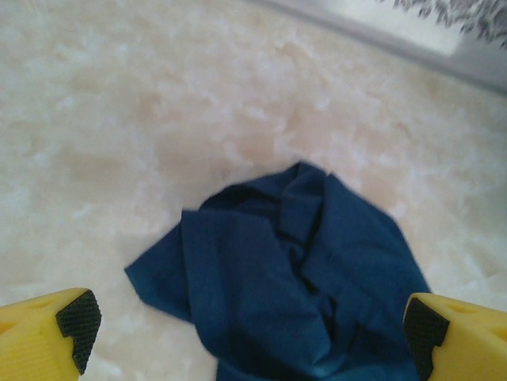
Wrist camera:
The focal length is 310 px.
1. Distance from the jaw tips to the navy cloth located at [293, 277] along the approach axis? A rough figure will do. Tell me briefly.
Around 4 in forward.
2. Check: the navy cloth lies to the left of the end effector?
No.
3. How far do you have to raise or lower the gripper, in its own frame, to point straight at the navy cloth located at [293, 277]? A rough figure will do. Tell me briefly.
The gripper should go 3 in down.
